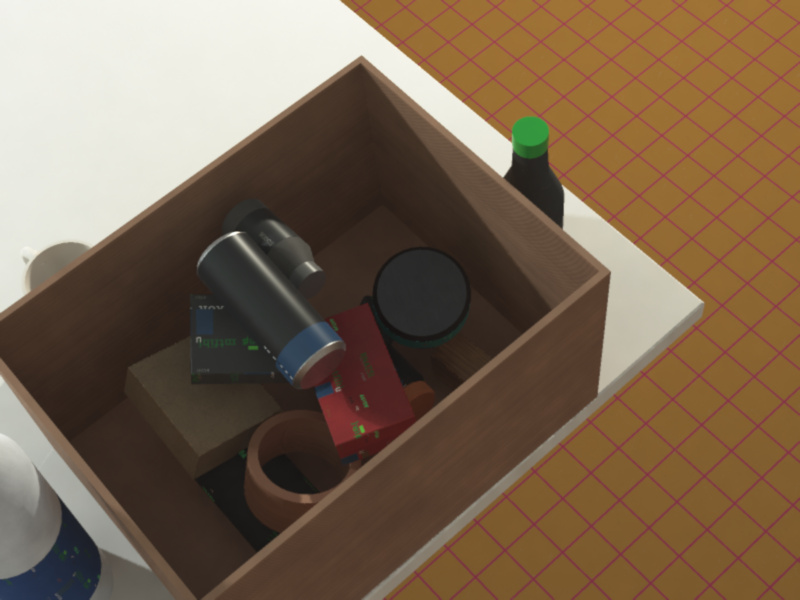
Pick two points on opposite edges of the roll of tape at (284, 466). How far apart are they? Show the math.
Physical size ≈ 9.0 cm
Edge pixels: (246, 499), (329, 430)
Apparent size = √((329 - 246)² + (499 - 430)²) = 108 px
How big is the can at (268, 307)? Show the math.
Physical size ≈ 14.1 cm
Edge pixels: (212, 243), (328, 375)
Apparent size = √((328 - 212)² + (375 - 243)²) = 176 px
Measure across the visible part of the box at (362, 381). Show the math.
Physical size ≈ 6.6 cm
Edge pixels: (318, 398), (394, 369)
Apparent size = √((394 - 318)² + (398 - 369)²) = 81 px
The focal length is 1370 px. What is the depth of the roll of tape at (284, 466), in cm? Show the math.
Distance = focal length · physical size / apparent size = 1370 · 9.0 / 108 = 114.2 cm
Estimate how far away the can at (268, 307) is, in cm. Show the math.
Distance = focal length · physical size / apparent size = 1370 · 14.1 / 176 = 109.8 cm
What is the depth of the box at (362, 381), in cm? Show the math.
Distance = focal length · physical size / apparent size = 1370 · 6.6 / 81 = 111.6 cm
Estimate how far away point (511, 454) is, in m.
1.182
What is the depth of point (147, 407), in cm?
114.5
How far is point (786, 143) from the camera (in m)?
2.179
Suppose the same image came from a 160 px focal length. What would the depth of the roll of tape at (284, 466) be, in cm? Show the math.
Distance = focal length · physical size / apparent size = 160 · 9.0 / 108 = 13.3 cm
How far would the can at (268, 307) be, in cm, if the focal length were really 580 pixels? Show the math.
Distance = focal length · physical size / apparent size = 580 · 14.1 / 176 = 46.5 cm
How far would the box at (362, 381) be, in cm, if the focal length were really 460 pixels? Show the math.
Distance = focal length · physical size / apparent size = 460 · 6.6 / 81 = 37.5 cm
